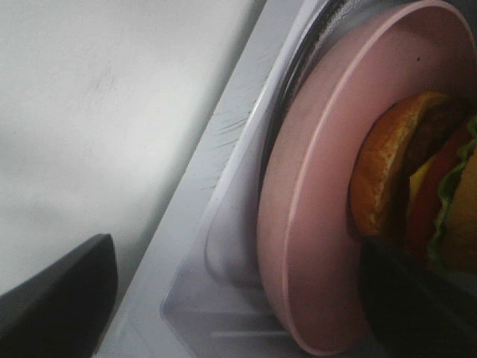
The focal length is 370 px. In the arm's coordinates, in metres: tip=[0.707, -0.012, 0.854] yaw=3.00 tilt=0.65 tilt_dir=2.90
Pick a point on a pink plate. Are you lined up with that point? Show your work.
Pink plate: at (414, 48)
Going straight down, the gripper lands at: (120, 163)
Error right in the picture ~ 0.169 m
Error up in the picture ~ 0.050 m
Picture right, in the arm's axes = (cos(yaw), sin(yaw)) = (cos(3.00), sin(3.00)) = (-0.990, 0.141)
Picture up, in the arm's axes = (-sin(yaw), cos(yaw)) = (-0.141, -0.990)
Move = error right * picture right + error up * picture up = 0.169 * (-0.990, 0.141) + 0.050 * (-0.141, -0.990) = (-0.174, -0.026) m
New position = tip + move = (0.707, -0.012) + (-0.174, -0.026) = (0.533, -0.038) m
Distance to move = sqrt((-0.174)**2 + (-0.026)**2) = 0.176 m
Lined up (within 0.02 m)? 0.176 >= 0.02, so no
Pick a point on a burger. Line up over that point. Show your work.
Burger: at (413, 184)
Going straight down, the gripper lands at: (120, 163)
Error right in the picture ~ 0.131 m
Error up in the picture ~ -0.016 m
Picture right, in the arm's axes = (cos(yaw), sin(yaw)) = (cos(3.00), sin(3.00)) = (-0.990, 0.141)
Picture up, in the arm's axes = (-sin(yaw), cos(yaw)) = (-0.141, -0.990)
Move = error right * picture right + error up * picture up = 0.131 * (-0.990, 0.141) + (-0.016) * (-0.141, -0.990) = (-0.127, 0.034) m
New position = tip + move = (0.707, -0.012) + (-0.127, 0.034) = (0.580, 0.022) m
Distance to move = sqrt((-0.127)**2 + 0.034**2) = 0.131 m
Lined up before moving (within 0.02 m)? 0.131 >= 0.02, so no
